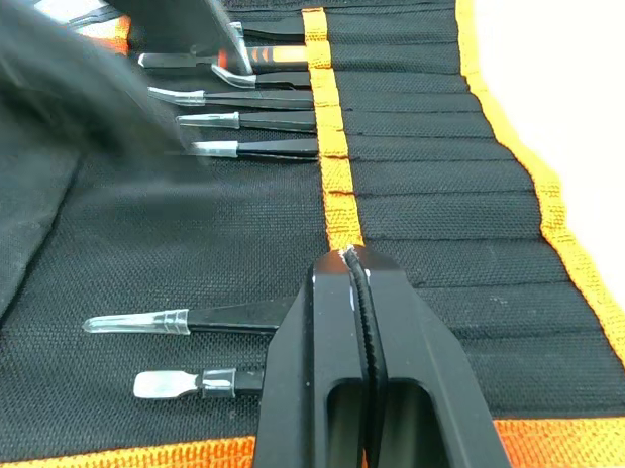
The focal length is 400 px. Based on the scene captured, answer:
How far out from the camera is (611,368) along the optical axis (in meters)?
0.10

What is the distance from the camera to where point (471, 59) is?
7.08 inches

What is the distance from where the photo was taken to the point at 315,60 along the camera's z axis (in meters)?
0.17

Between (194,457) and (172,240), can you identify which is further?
(172,240)

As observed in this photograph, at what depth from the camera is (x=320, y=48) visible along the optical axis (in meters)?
0.18

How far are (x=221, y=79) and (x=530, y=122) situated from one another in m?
0.13

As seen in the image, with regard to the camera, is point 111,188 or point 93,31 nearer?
point 111,188

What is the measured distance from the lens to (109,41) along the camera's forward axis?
180 millimetres

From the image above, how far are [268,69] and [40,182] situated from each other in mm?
99

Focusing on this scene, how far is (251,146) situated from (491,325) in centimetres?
9.5

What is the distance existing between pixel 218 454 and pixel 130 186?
8.9 centimetres

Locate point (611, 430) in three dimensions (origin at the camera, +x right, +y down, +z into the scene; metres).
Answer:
(0.067, 0.044, 0.088)

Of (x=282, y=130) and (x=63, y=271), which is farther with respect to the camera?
(x=282, y=130)

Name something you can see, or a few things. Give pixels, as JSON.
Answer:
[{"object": "orange band", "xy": [333, 176]}]

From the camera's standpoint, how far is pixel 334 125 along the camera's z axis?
0.486ft

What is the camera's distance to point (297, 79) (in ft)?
0.54

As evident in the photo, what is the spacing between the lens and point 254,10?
188 mm

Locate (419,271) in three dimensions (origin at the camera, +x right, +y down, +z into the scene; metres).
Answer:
(0.030, 0.011, 0.113)
